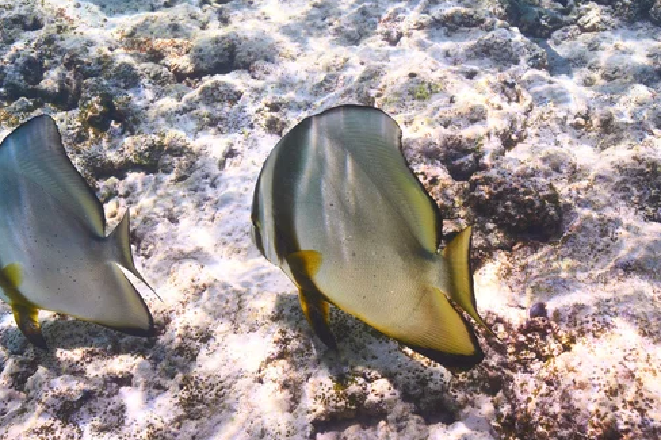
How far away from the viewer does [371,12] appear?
5.03 m

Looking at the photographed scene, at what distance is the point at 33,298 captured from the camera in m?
2.19

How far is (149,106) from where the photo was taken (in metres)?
4.16

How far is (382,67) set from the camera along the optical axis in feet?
12.9

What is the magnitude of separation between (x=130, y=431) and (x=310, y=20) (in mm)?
4312

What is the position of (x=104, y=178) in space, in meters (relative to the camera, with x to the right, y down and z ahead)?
(-1.81, -0.34, 3.82)

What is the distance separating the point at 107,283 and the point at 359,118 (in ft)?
4.53

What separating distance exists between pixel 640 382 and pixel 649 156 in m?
1.59

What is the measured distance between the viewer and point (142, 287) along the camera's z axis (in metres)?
2.90

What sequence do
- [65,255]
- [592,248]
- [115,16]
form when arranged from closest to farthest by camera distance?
[65,255], [592,248], [115,16]

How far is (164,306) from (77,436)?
75 centimetres

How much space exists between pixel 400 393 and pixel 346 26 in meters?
3.97

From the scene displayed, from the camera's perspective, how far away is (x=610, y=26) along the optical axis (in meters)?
4.95

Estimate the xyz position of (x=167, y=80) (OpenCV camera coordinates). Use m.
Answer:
(-1.51, -1.29, 4.40)

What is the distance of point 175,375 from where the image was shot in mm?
2455

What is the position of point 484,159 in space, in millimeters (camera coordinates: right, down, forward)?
(992, -392, 3015)

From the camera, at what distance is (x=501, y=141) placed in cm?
322

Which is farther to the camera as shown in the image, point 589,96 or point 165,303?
point 589,96

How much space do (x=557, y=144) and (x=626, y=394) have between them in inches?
83.2

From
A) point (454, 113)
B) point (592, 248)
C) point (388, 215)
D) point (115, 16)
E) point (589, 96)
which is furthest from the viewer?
point (115, 16)

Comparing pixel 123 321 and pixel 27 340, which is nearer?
pixel 123 321

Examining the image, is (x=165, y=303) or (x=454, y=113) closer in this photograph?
(x=165, y=303)

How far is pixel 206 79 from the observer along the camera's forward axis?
447cm
